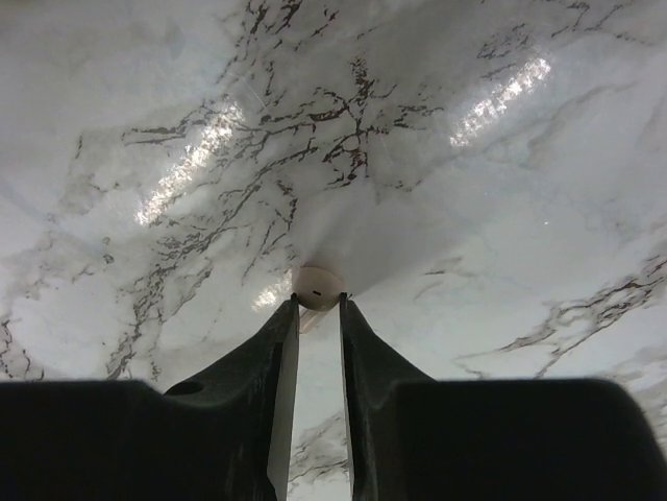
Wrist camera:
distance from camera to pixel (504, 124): 5 in
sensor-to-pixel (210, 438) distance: 2 in
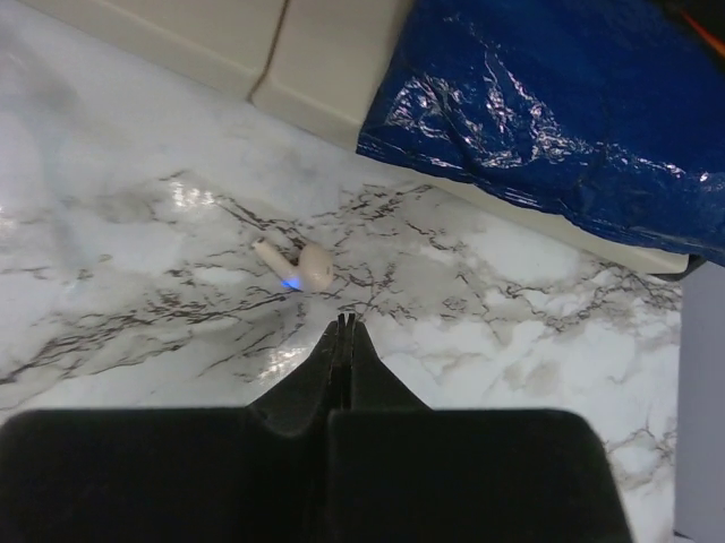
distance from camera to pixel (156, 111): 6 in
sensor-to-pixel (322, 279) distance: 6 in
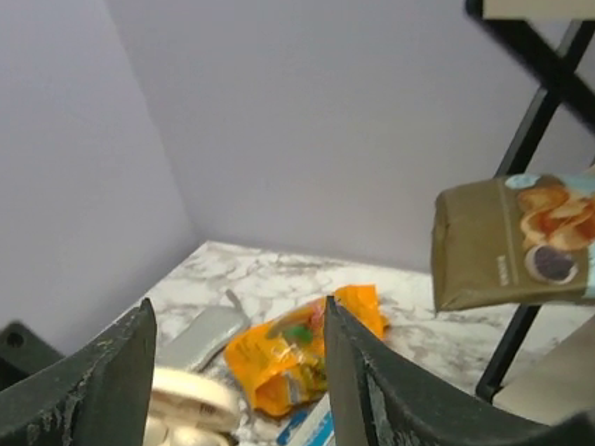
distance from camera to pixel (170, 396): 8 in
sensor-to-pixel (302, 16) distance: 29 in
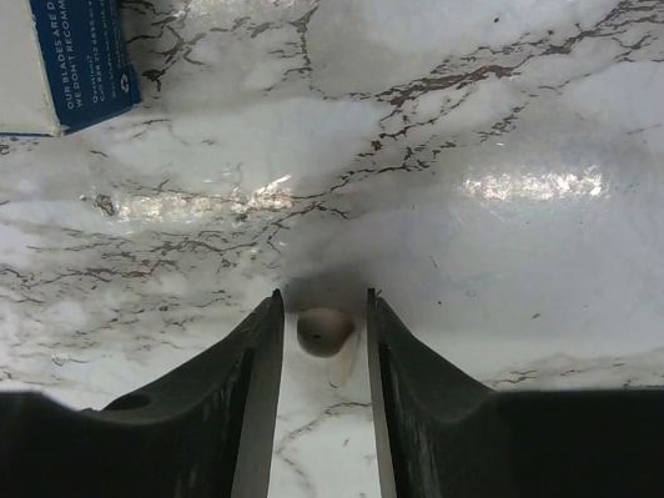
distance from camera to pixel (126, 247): 6 in
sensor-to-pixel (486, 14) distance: 4 in
